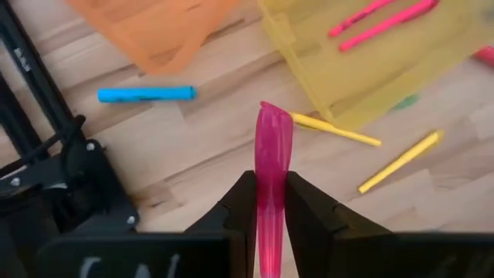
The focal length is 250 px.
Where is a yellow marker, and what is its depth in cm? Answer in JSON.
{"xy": [431, 140], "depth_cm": 33.9}
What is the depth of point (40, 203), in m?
0.249
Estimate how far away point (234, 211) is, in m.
0.069
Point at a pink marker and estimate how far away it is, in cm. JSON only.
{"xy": [409, 15], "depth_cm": 31.6}
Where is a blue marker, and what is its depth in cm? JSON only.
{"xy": [110, 95], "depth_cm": 31.1}
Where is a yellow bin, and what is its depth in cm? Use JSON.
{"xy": [357, 81], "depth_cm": 33.2}
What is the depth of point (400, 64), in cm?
33.1
